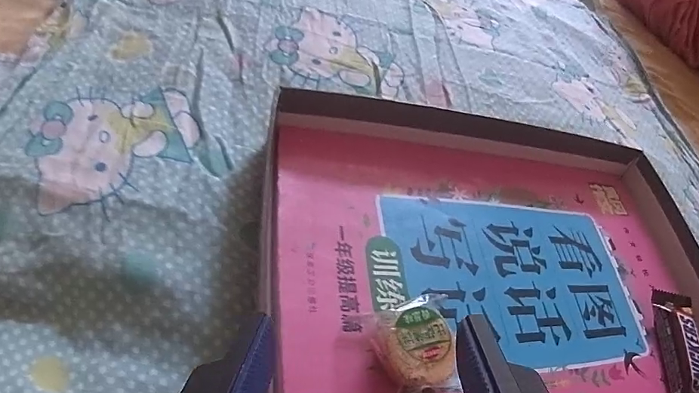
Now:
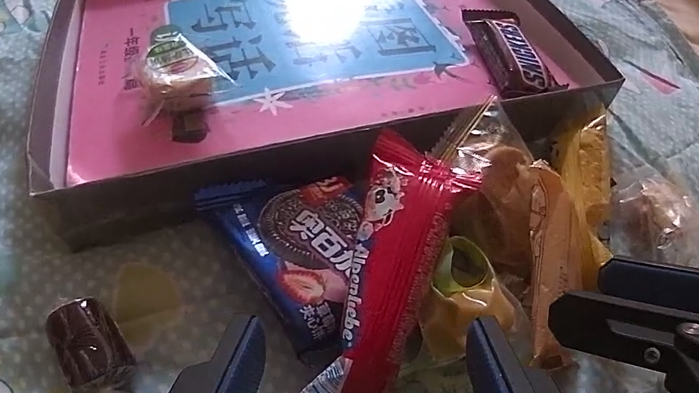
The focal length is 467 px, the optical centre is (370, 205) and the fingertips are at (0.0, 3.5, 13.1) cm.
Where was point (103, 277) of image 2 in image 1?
out of view
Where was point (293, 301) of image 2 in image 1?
out of view
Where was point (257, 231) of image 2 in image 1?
out of view
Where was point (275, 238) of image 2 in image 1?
out of view
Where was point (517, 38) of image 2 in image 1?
[694, 337]
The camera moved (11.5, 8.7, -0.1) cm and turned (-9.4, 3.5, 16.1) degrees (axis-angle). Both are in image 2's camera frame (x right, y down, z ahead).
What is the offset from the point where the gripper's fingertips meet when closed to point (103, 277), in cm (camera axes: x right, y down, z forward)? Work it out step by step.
Same point in image 1: out of view, so can't triangulate
Depth by eye ~ 15.9 cm
Right of the camera ~ -10.4 cm
Down from the camera ~ 2.8 cm
Offset = (right, down, depth) - fingertips = (-10.4, 2.8, 15.9) - (0.0, 3.5, 13.1) = (-10.4, -0.7, 2.8) cm
Would closing now pinch that exact spot? no
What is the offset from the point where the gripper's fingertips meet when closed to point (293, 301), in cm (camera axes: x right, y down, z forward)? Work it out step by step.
Same point in image 1: out of view, so can't triangulate
Depth by eye ~ 15.1 cm
Right of the camera = (x - centre x) * depth / focal length = (293 - 370) * 15.1 / 467 = -2.5 cm
Down from the camera = (y - centre y) * depth / focal length = (301 - 205) * 15.1 / 467 = 3.1 cm
Offset = (right, down, depth) - fingertips = (-2.5, 3.1, 15.1) - (0.0, 3.5, 13.1) = (-2.5, -0.4, 2.0) cm
Would closing now pinch that exact spot? no
